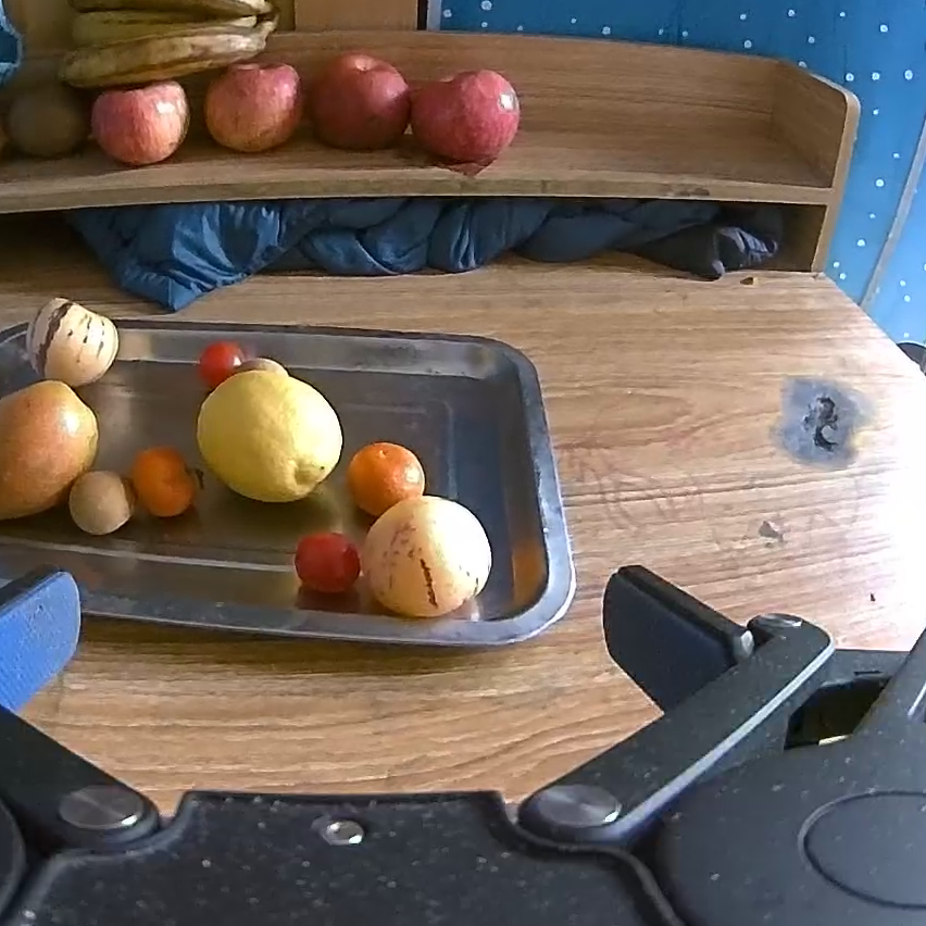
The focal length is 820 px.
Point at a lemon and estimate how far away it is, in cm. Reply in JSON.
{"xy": [270, 435], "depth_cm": 31.7}
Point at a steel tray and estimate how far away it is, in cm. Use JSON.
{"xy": [508, 607], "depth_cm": 29.2}
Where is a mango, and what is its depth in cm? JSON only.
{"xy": [27, 448], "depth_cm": 31.3}
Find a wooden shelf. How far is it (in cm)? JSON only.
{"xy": [657, 171], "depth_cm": 49.5}
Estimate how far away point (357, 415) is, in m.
0.395
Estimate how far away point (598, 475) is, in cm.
35.9
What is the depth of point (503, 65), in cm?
53.7
